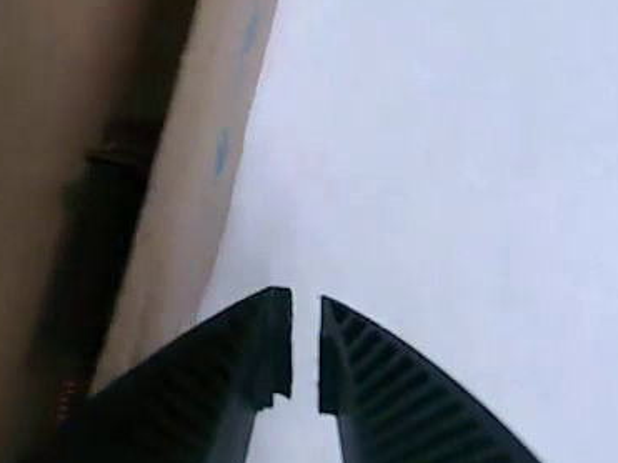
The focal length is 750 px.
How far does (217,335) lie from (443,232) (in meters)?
0.062

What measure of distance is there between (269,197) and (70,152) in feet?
0.144

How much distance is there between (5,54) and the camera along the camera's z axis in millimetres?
165

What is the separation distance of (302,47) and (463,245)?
0.056 metres

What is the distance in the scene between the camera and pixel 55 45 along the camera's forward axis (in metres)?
0.166

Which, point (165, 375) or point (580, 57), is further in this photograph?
point (580, 57)

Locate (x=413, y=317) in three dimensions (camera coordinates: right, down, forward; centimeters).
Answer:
(2.2, 1.8, 15.8)

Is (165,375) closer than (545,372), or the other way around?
(165,375)

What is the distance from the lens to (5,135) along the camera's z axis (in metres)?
0.164

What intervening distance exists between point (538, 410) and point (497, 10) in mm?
88

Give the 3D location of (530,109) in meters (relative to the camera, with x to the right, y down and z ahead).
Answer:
(0.050, -0.027, 0.166)

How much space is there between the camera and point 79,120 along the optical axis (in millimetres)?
165

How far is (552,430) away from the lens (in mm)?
156

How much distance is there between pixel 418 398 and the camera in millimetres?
107

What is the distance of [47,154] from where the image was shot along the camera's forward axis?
16.4cm

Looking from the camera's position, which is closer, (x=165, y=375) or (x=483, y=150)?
(x=165, y=375)

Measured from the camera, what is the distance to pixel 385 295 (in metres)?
0.159

